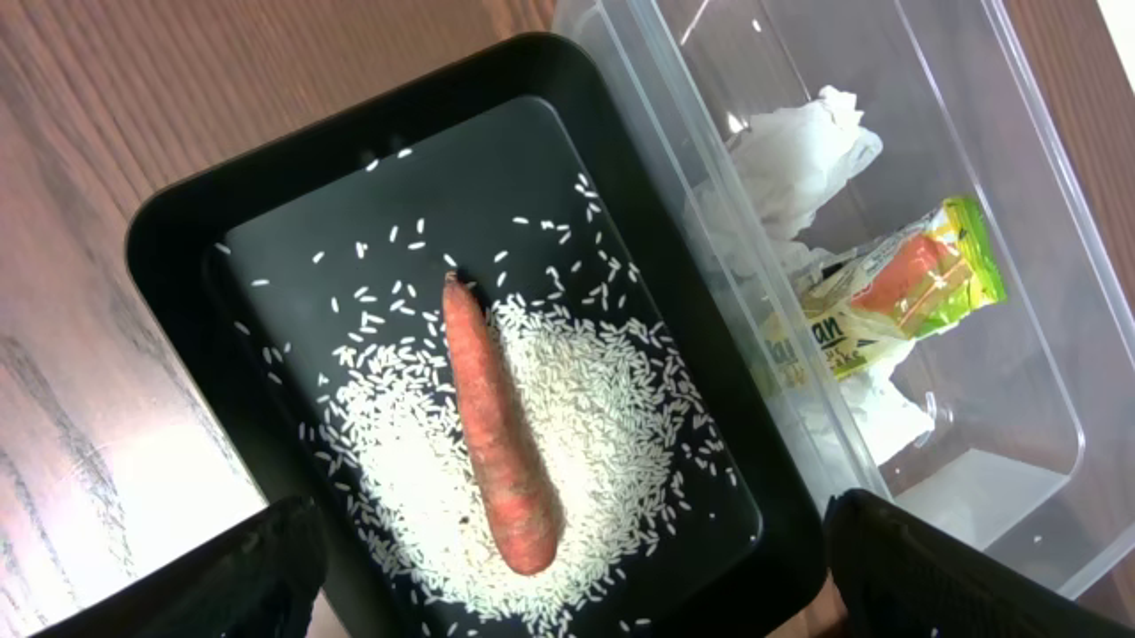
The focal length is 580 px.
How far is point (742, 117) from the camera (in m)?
0.294
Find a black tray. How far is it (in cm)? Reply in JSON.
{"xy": [506, 117], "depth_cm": 26.5}
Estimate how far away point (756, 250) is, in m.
0.189
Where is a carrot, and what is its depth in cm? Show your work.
Location: (518, 493)
Endpoints: (445, 280), (542, 569)
Size in pixels = sqrt((542 - 445)^2 + (569 - 280)^2) = 305 px
Actual size: about 12.9 cm
Depth = focal length * actual size / size in pixels = 580 * 12.9 / 305 = 24.5 cm
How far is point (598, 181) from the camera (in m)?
0.276
